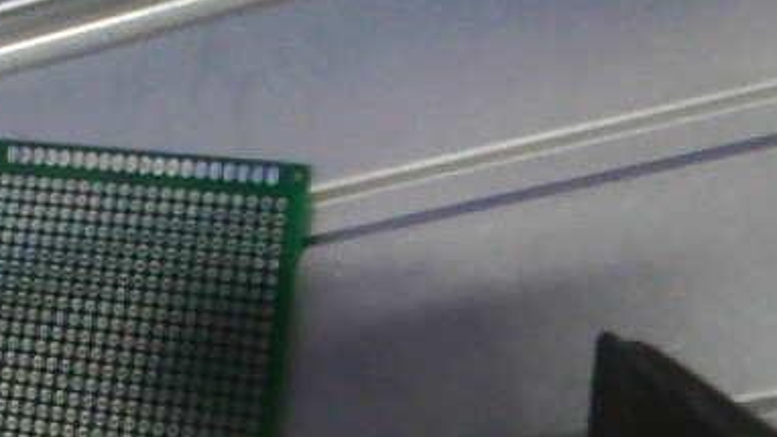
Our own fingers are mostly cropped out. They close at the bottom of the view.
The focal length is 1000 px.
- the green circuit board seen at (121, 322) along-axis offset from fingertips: 51 millimeters
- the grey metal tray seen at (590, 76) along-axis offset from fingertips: 62 millimeters
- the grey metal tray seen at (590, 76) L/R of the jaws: Right
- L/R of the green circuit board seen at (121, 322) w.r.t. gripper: Left
